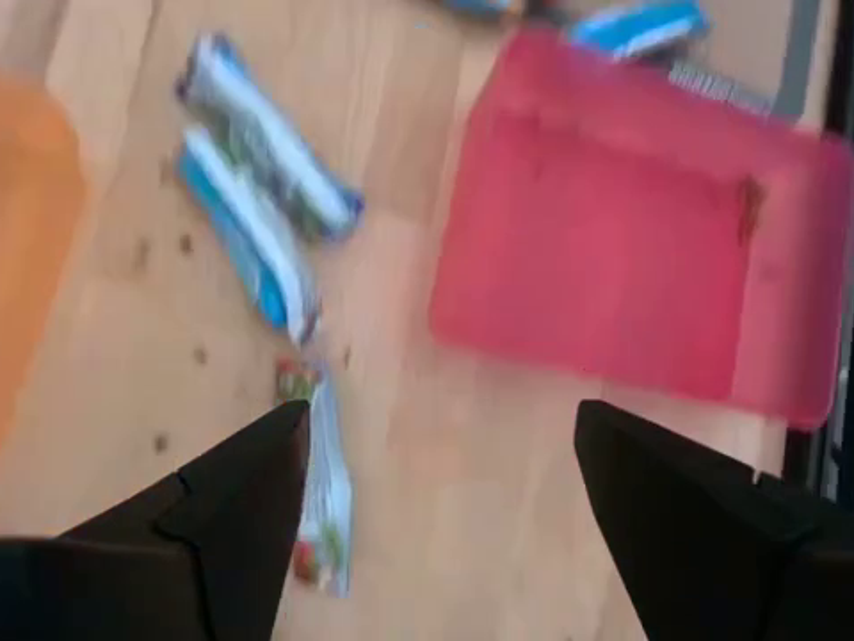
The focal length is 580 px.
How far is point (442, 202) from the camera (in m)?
0.372
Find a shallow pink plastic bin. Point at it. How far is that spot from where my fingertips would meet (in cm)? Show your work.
Where the fingertips would meet: pixel (444, 422), depth: about 10.9 cm
Shallow pink plastic bin: pixel (648, 230), depth: about 40.7 cm
Forward = object depth - fingertip depth = 40.7 - 10.9 = 29.8 cm
Right of the fingertips: about 17.4 cm
Down from the fingertips: about -8.5 cm
Straight-line distance = sqrt(forward^2 + right^2 + down^2) = sqrt(29.8^2 + 17.4^2 + (-8.5)^2) = 35.5 cm
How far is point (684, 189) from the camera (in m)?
0.417
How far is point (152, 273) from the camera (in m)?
0.327
